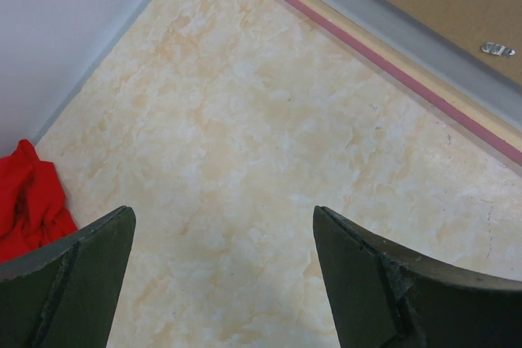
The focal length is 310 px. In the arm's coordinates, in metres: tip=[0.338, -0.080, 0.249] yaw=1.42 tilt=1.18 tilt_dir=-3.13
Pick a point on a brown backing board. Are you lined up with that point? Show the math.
Brown backing board: pixel (472, 22)
Going straight down, the gripper lands at: (298, 243)
Gap right in the image ≈ 0.206 m
Gap up in the image ≈ 0.232 m
Image right, in the arm's axes = (cos(yaw), sin(yaw)) = (cos(1.42), sin(1.42)) = (0.150, 0.989)
Image up, in the arm's axes = (-sin(yaw), cos(yaw)) = (-0.989, 0.150)
Move = gap right · image right + gap up · image up = 0.206 · (0.150, 0.989) + 0.232 · (-0.989, 0.150) = (-0.199, 0.239) m
Target = tip + move = (0.338, -0.080) + (-0.199, 0.239) = (0.139, 0.159) m
Distance to move = √((-0.199)² + 0.239²) = 0.311 m
Lined up (within 0.02 m)? 0.311 ≥ 0.02, so no
